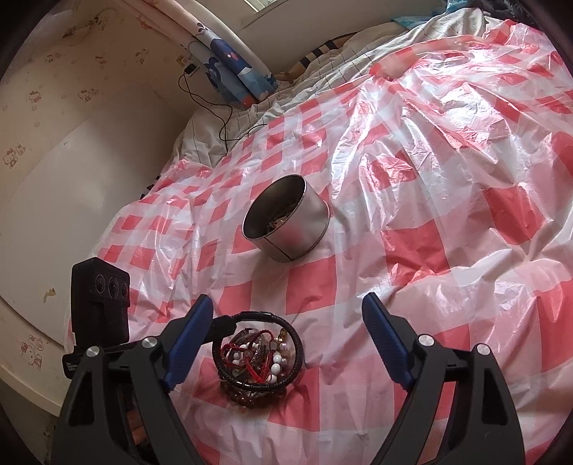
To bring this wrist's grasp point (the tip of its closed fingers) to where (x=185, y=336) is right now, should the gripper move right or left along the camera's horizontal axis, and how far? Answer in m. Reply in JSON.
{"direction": "left", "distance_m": 0.044}

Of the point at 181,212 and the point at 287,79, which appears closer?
the point at 181,212

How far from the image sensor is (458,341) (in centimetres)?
9.1

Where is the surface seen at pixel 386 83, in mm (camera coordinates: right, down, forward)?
(216, -344, 358)

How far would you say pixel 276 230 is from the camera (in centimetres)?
22.4

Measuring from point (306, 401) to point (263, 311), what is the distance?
11.6 centimetres

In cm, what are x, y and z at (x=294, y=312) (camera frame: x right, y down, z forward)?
(0.6, 7.1, 20.6)

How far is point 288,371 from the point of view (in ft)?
0.542

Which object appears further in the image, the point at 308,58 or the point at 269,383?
the point at 308,58

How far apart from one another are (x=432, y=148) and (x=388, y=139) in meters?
0.078

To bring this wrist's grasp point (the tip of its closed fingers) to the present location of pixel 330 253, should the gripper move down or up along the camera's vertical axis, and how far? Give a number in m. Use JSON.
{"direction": "up", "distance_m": 0.023}

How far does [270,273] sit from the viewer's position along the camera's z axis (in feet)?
0.864

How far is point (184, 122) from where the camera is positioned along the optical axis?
1.099 m

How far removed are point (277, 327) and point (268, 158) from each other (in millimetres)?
398

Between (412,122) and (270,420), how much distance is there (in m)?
0.376

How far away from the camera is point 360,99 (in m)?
0.380

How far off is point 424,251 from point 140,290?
499 mm

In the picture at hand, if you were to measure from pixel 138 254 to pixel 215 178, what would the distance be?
358 mm

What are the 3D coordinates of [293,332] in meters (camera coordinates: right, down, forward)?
(0.005, 0.081, 0.180)

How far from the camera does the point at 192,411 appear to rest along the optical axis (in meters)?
0.179

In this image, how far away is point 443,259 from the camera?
0.144 meters

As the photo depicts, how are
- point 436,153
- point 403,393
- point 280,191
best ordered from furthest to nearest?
1. point 280,191
2. point 436,153
3. point 403,393

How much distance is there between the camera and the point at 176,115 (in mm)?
1057

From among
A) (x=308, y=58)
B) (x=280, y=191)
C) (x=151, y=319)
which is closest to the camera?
(x=280, y=191)

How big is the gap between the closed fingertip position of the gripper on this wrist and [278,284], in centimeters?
11.5

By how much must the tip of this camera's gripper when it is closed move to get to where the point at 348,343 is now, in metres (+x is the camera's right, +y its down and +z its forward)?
(0.043, 0.039, 0.015)

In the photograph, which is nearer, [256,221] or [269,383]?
[269,383]
